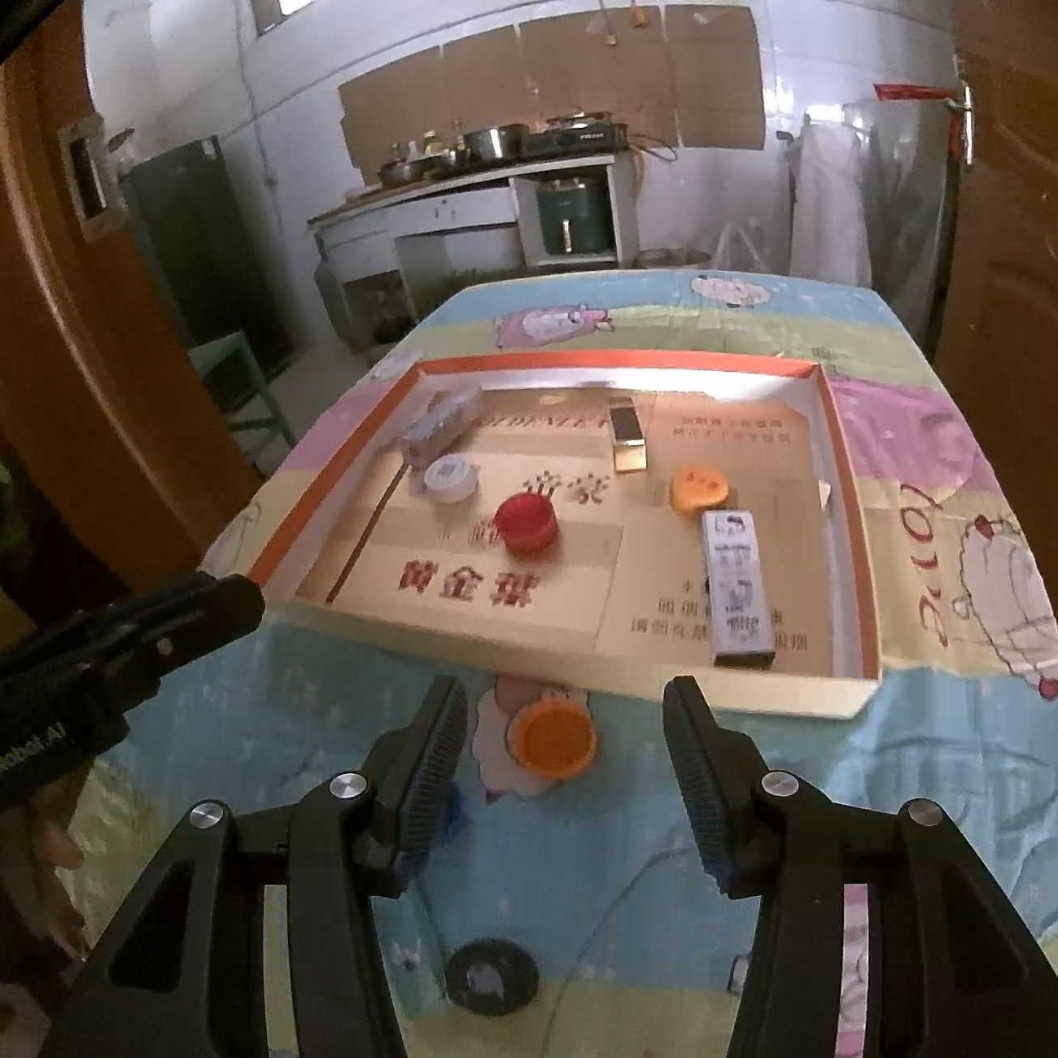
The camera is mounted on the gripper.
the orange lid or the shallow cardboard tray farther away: The shallow cardboard tray.
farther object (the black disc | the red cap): The red cap.
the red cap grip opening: 0.030 m.
